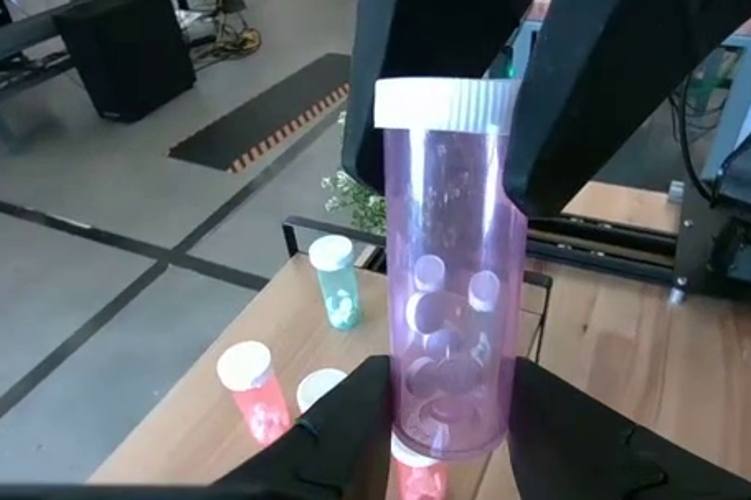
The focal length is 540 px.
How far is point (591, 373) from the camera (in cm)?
49.8
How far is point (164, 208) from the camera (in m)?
2.284
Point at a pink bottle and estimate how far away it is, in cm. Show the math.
Location: (245, 362)
Endpoints: (237, 403), (276, 380)
Span in the image = sqrt((276 - 237)**2 + (403 - 380)**2) = 45 px
Actual span ~ 2.2 cm
Distance = focal length * actual span / span in the image = 540 * 2.2 / 45 = 26.4 cm
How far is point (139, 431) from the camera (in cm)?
31.2
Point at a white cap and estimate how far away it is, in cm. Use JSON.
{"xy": [454, 104], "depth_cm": 7.9}
